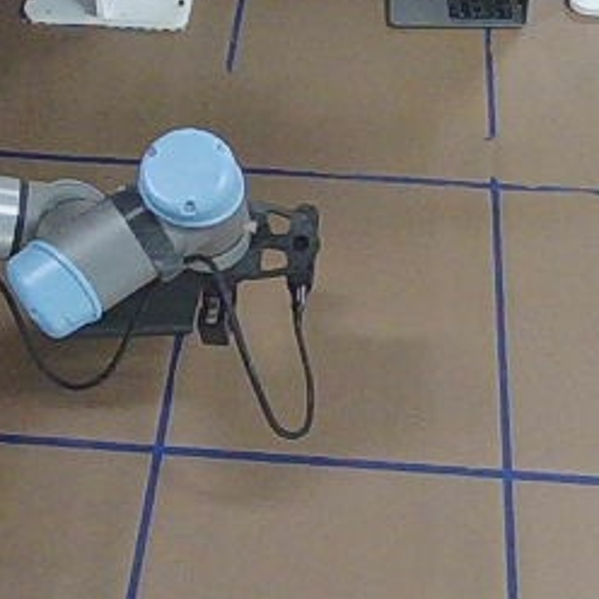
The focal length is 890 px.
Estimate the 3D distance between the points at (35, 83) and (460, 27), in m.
0.662
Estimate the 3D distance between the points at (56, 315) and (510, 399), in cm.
59.2
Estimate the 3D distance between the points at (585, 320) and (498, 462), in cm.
22.3
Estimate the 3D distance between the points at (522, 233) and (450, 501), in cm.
37.6
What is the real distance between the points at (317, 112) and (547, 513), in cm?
63.2
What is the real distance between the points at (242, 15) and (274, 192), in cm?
35.3
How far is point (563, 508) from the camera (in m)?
0.983
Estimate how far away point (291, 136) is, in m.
1.289
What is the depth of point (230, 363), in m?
1.081
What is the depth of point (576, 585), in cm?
94.0
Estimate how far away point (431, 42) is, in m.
1.397
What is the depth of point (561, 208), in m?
1.220
